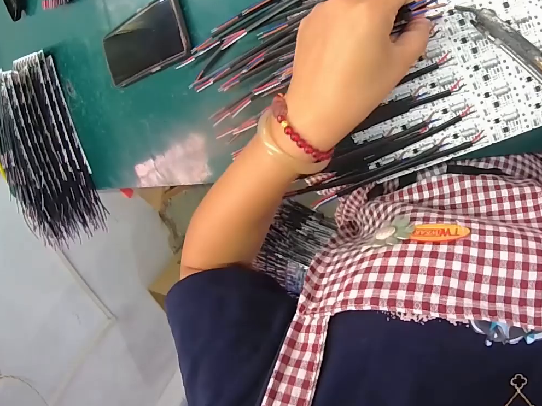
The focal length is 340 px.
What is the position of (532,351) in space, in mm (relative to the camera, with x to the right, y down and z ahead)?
(143, 97, 140)

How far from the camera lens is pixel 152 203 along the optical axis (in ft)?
3.08

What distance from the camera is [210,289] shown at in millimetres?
283

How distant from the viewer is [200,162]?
16.65 inches

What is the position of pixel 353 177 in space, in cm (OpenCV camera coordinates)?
(8.0, -2.5, 32.0)

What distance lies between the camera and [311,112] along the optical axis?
20.7 centimetres

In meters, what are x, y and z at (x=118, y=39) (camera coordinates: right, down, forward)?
(-0.736, -0.674, 1.275)

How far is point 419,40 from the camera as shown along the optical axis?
19.5cm

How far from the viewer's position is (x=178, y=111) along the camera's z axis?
39.2 centimetres

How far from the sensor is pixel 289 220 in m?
1.28

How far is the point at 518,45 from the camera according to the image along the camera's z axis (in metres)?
0.15

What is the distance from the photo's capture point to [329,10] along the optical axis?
18.1cm
